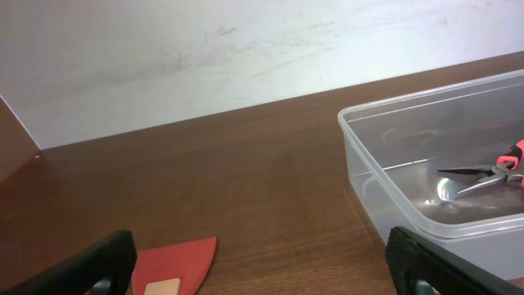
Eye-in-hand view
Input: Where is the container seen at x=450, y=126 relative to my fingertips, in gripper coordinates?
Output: 23.3 centimeters right / 4.8 centimeters down / 23.5 centimeters forward.
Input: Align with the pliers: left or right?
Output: Right.
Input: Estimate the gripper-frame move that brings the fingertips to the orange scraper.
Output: 9.6 centimeters left / 16.4 centimeters down / 12.6 centimeters forward.
